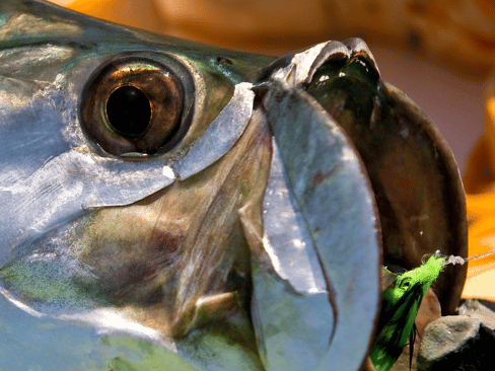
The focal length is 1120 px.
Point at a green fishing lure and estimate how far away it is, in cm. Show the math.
Location: (403, 312)
Edges: (376, 369), (434, 253)
Apparent span = √((434 - 376)² + (369 - 253)²) = 130 px
Actual span ≈ 5.5 cm
Depth = focal length · actual span / apparent span = 1120 · 5.5 / 130 = 47.4 cm
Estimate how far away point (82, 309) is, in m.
0.45
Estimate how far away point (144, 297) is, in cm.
44.7
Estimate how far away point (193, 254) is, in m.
0.44
